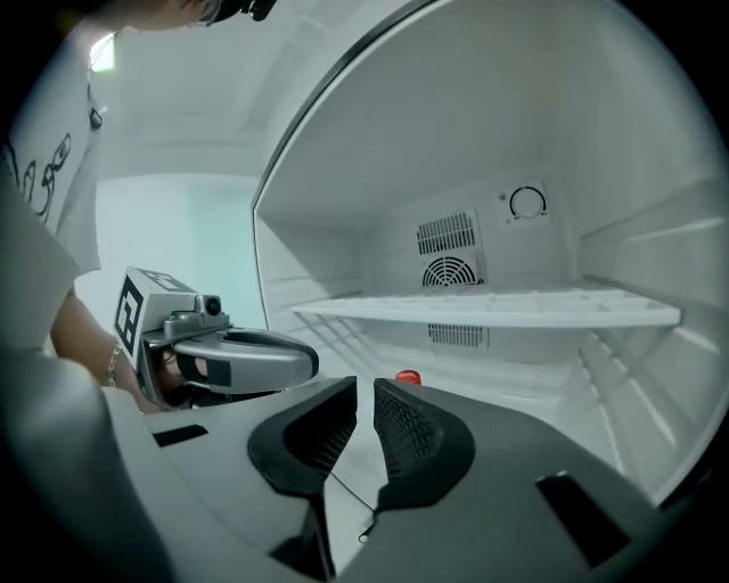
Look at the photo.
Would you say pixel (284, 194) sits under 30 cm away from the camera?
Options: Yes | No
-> Yes
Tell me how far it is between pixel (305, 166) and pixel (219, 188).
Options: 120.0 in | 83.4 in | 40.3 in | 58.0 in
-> 83.4 in
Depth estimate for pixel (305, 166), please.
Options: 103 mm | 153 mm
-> 153 mm
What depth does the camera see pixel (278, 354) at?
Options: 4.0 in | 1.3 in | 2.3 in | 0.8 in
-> 4.0 in
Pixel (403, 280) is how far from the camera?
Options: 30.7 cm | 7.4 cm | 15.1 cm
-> 30.7 cm
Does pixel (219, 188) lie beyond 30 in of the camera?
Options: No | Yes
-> Yes
